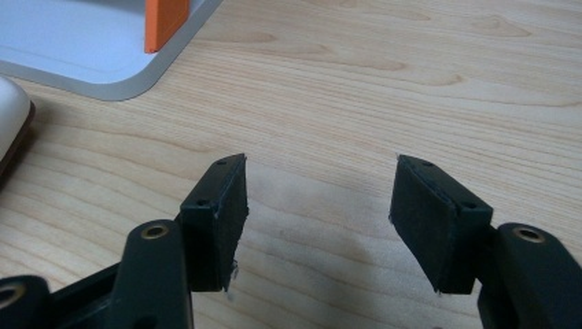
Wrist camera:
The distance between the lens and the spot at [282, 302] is 11.0 cm.
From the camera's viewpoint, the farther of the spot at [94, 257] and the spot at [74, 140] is the spot at [74, 140].
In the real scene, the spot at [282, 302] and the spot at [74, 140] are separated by 12.7 cm, point to point.
